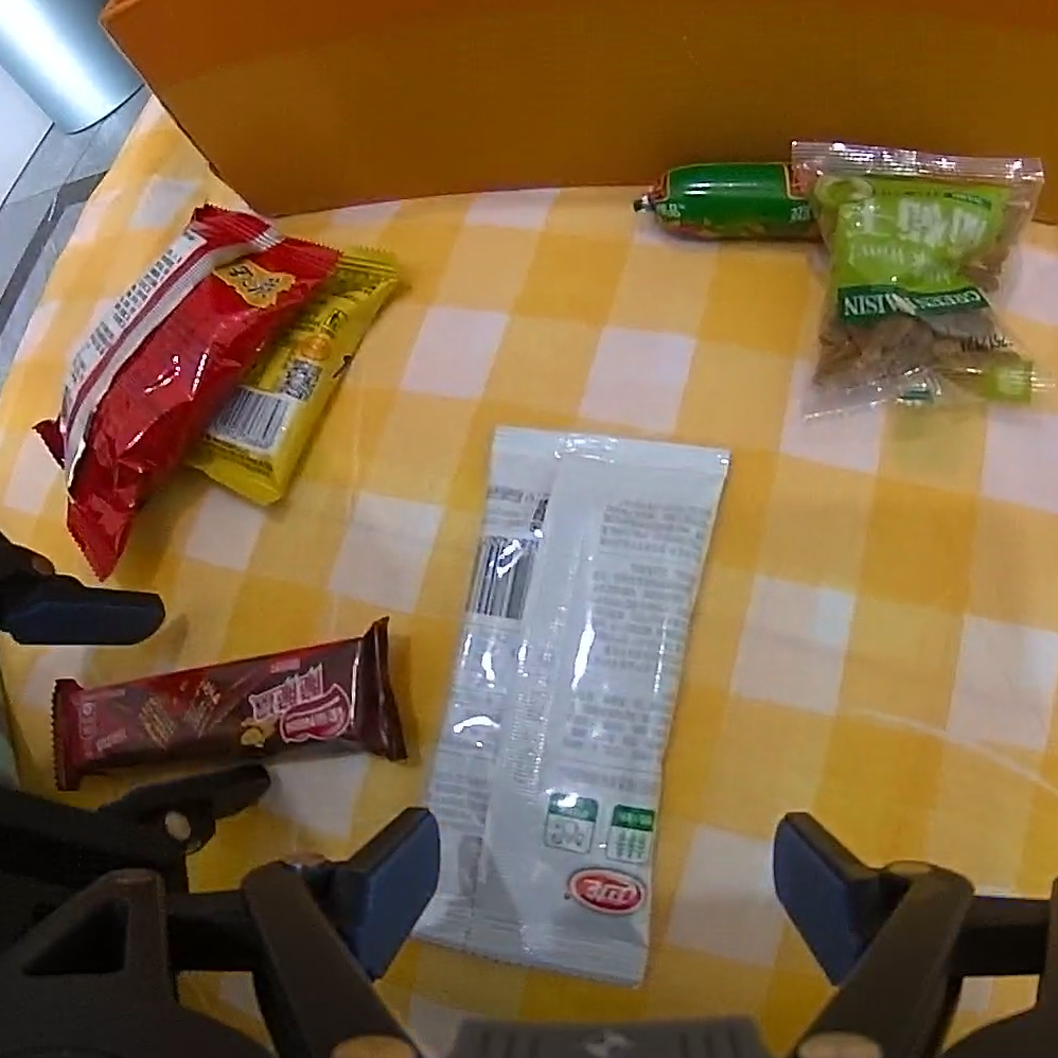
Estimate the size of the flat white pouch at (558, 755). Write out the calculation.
Real size: about 13.6 cm
Opposite edges: (524, 966), (610, 437)
Apparent size = sqrt((610 - 524)^2 + (966 - 437)^2) = 536 px
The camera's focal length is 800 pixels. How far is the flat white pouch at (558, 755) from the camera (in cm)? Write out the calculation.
Distance = focal length * real size / apparent size = 800 * 13.6 / 536 = 20.3 cm
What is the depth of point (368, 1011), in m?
0.06
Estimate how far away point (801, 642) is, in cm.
19.1
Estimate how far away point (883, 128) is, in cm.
18.3
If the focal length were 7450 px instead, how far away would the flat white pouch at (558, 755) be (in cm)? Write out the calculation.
Distance = focal length * real size / apparent size = 7450 * 13.6 / 536 = 189.0 cm
